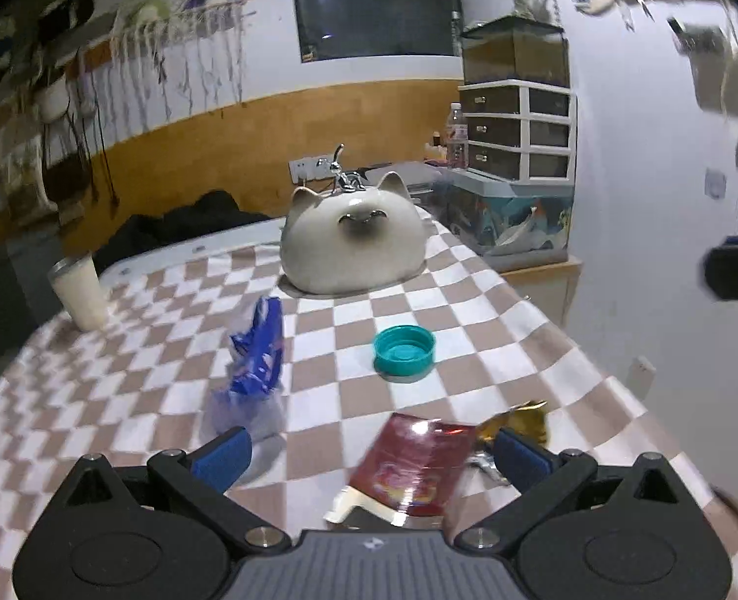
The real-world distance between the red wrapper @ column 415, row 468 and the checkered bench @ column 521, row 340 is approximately 17.2 centimetres.
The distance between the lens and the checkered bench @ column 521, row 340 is 29.7 centimetres.
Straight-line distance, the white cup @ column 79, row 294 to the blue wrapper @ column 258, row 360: 39.5 centimetres.
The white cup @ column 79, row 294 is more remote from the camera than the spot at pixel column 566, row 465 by 32.6 centimetres.
